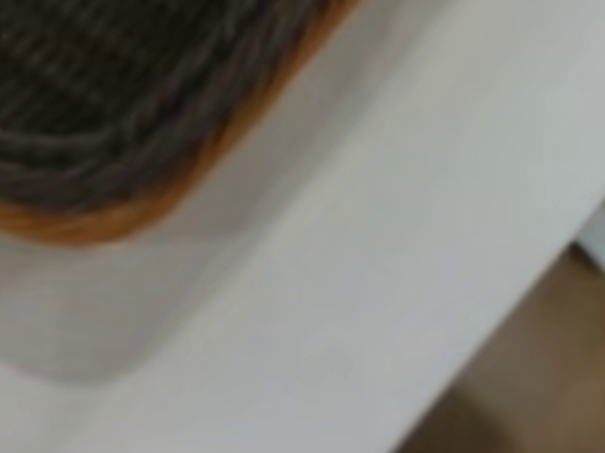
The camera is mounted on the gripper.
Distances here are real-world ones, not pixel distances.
The estimated distance from point 47,211 to point 453,225 is 17 centimeters.
Measured from the camera, the farther of point 185,375 and point 47,211 is point 185,375.
The distance from the camera to point 33,355 comes out to 41 centimeters.
The estimated depth of point 41,173 from the camera is 31 centimeters.
Measured from the camera, point 453,225 is 44 centimeters away.
In this image, the depth of point 255,241 is roughly 43 centimeters.
The depth of point 329,47 is 47 centimeters.
